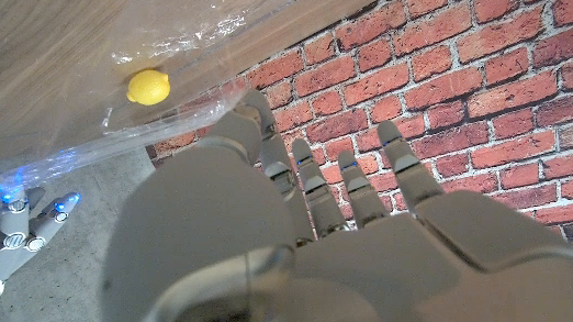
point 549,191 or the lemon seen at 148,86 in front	The lemon seen at 148,86
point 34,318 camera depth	681 mm
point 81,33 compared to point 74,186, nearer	Point 81,33
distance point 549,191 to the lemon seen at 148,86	1013 mm
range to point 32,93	424 mm
